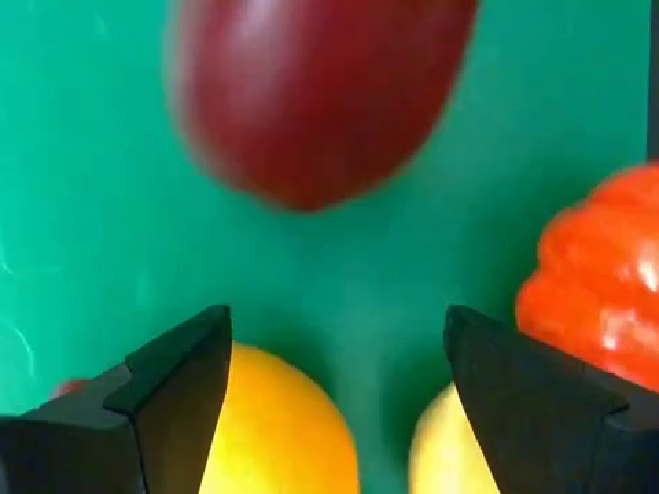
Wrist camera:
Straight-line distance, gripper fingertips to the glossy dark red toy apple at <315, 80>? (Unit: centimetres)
roughly 5.8cm
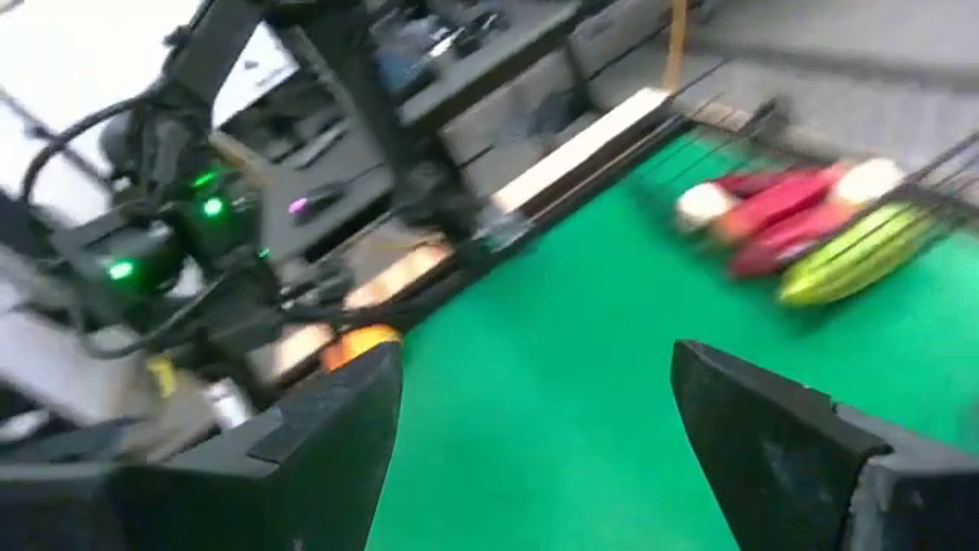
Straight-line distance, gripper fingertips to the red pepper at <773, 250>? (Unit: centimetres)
roughly 44.3cm
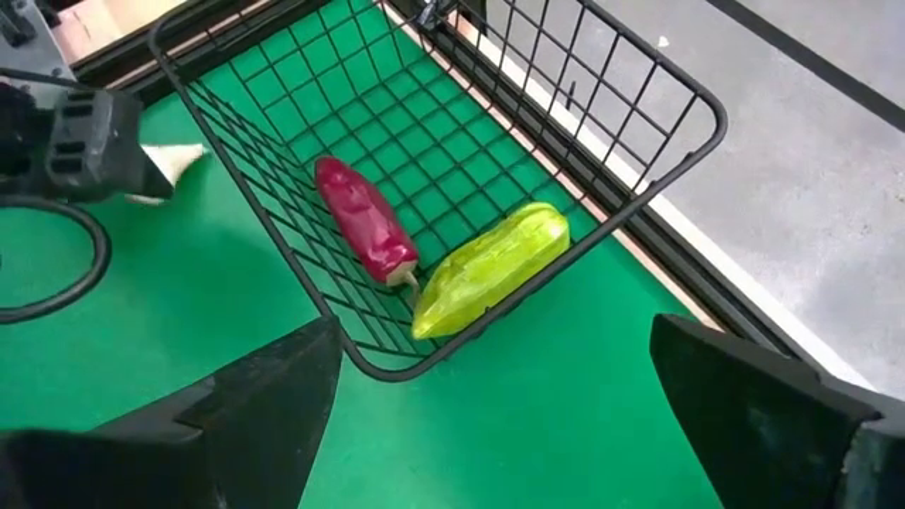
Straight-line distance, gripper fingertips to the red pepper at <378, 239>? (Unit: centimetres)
roughly 22.6cm
